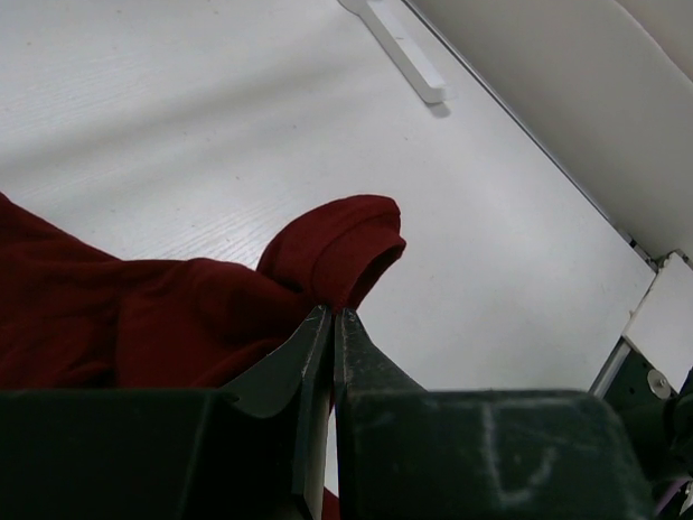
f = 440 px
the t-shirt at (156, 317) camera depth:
0.269 metres
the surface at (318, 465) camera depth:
0.106 metres
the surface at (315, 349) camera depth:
0.103 metres
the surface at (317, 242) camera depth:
0.169 metres
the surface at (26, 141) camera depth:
0.321 metres
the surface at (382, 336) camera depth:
0.359 metres
